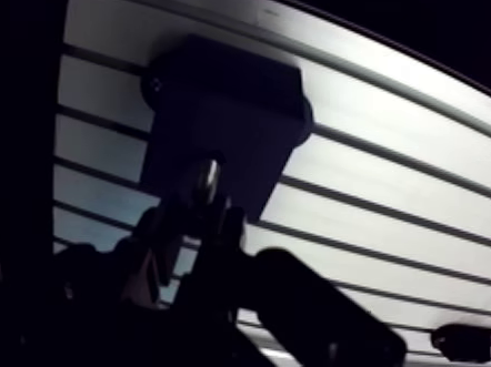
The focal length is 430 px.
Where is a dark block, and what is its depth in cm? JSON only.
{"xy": [223, 93], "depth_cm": 20.7}
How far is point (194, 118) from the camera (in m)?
0.212
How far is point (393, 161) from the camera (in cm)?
31.3
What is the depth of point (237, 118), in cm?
21.3
